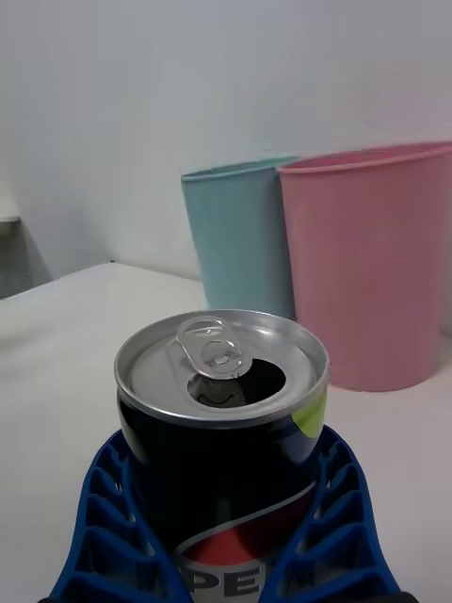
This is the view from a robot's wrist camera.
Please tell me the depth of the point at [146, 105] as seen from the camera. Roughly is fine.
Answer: 680 mm.
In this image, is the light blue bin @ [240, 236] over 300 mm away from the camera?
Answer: Yes.
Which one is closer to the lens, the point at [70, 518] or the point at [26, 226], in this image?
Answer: The point at [70, 518].
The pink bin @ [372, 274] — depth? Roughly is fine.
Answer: 324 mm.
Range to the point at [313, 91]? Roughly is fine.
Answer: 450 mm.
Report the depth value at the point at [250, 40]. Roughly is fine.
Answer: 482 mm.
